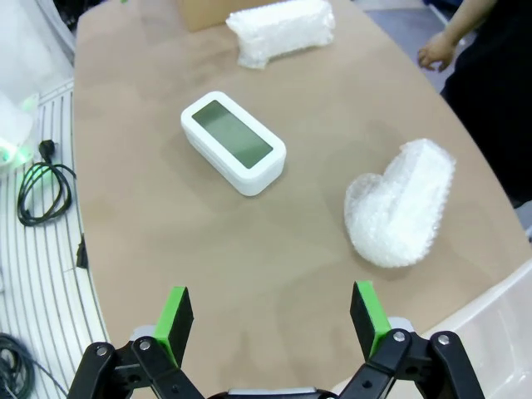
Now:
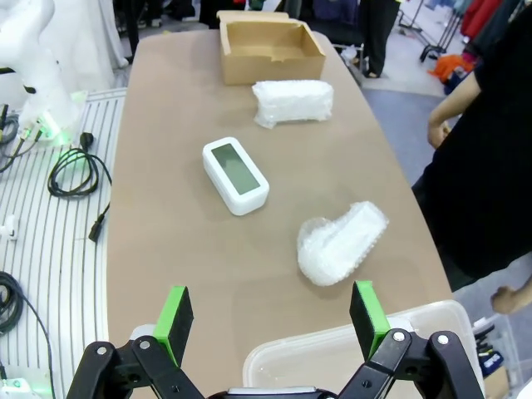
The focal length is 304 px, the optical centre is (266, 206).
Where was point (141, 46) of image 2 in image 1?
[83, 22]
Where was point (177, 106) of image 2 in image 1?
[137, 74]
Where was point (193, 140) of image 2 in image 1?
[165, 111]
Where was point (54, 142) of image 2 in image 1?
[15, 163]
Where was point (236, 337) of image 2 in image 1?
[293, 364]
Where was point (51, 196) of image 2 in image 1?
[25, 228]
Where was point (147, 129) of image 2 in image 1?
[106, 113]
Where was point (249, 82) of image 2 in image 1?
[220, 21]
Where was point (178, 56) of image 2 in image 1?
[126, 18]
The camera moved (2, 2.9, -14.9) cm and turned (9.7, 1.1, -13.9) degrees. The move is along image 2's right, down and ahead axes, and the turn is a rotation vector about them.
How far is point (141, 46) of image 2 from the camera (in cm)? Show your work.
Same point in image 1: (83, 22)
Lens distortion: too large to triangulate
Depth by eye ≈ 75.5 cm
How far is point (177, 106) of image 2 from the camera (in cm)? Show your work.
Same point in image 1: (137, 74)
Lens distortion: too large to triangulate
Depth by eye ≈ 63.6 cm
